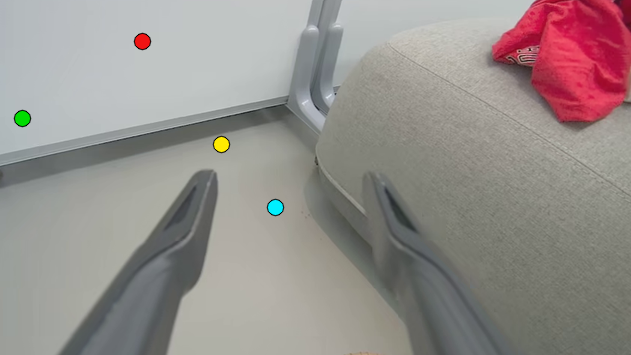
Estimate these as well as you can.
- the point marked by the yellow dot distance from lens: 0.739 m.
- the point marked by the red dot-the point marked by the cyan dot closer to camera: The point marked by the red dot.
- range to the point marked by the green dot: 0.468 m.
